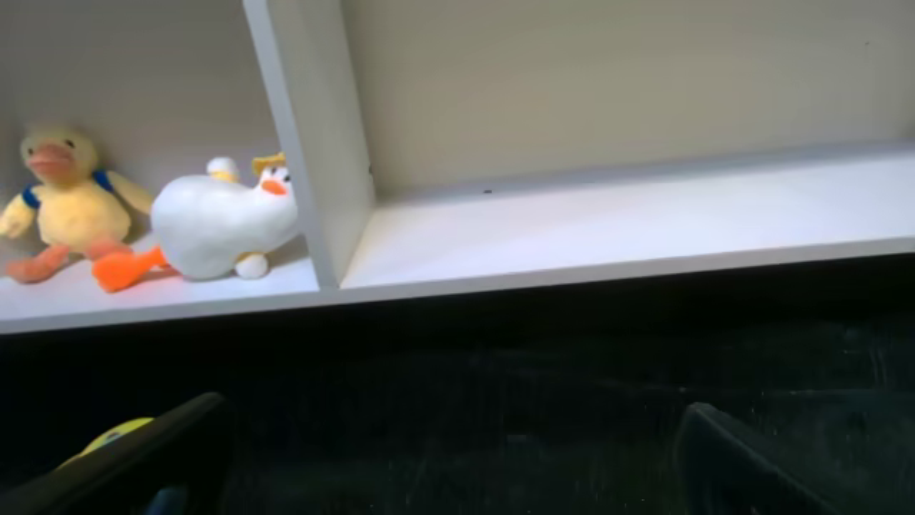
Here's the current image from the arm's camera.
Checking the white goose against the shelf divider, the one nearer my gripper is the shelf divider.
